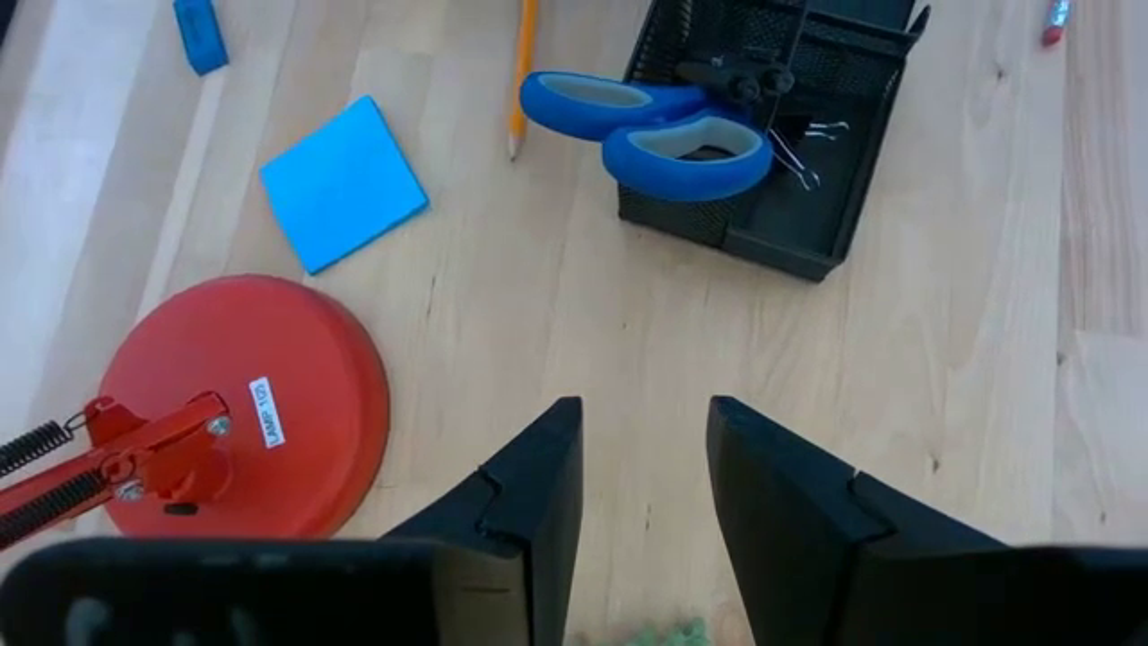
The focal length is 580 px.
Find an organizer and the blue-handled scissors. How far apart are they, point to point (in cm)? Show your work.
Organizer: pixel (782, 225), depth ~ 28.9 cm
Blue-handled scissors: pixel (635, 108), depth ~ 17.7 cm
Difference in the image plane ~ 8.6 cm
Depth difference = 28.9 - 17.7 = 11.2 cm
Straight-line distance = sqrt(difference in the image plane**2 + depth difference**2) = sqrt(8.6**2 + 11.2**2) = 14.1 cm
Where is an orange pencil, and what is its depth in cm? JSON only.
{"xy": [524, 54], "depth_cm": 32.6}
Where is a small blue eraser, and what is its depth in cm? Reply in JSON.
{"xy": [201, 42], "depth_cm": 34.8}
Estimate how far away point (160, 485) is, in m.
0.238
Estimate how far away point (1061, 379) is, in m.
0.266
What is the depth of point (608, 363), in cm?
29.0
